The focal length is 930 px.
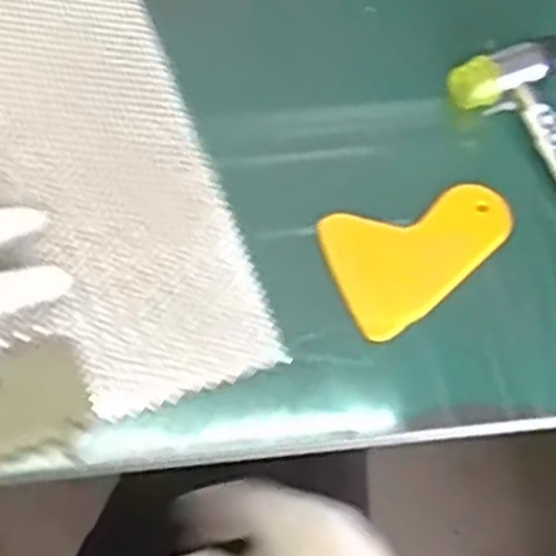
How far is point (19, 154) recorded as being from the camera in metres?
0.490

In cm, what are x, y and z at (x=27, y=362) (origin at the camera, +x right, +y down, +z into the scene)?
(-11.9, 4.0, 43.2)

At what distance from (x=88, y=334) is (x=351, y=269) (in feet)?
0.455

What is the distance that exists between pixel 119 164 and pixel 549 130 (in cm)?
23.0

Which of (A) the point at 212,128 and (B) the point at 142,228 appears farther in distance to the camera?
(A) the point at 212,128

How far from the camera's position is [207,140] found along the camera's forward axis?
1.059 m

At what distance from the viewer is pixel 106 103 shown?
0.512 metres

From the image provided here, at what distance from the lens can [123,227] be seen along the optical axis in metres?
0.481

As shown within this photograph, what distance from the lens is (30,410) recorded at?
0.428 m

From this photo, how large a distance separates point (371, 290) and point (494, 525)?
785mm

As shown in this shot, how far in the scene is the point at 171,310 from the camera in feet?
1.542

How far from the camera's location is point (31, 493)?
1.055 meters

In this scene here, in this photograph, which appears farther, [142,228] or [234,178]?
[234,178]

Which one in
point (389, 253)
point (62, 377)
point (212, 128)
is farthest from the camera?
point (212, 128)

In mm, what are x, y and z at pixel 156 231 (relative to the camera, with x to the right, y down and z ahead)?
(-63, -24, 484)

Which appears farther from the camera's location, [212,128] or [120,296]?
[212,128]

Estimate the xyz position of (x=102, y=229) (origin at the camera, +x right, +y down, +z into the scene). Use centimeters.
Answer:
(-9.1, -2.5, 47.8)

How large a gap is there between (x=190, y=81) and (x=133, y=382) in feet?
2.048

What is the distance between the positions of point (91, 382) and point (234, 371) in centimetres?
7.0

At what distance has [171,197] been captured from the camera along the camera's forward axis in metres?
0.491

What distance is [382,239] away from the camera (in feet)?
1.636

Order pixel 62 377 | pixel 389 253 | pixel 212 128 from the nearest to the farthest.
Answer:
pixel 62 377
pixel 389 253
pixel 212 128

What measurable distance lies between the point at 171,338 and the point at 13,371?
0.081 meters
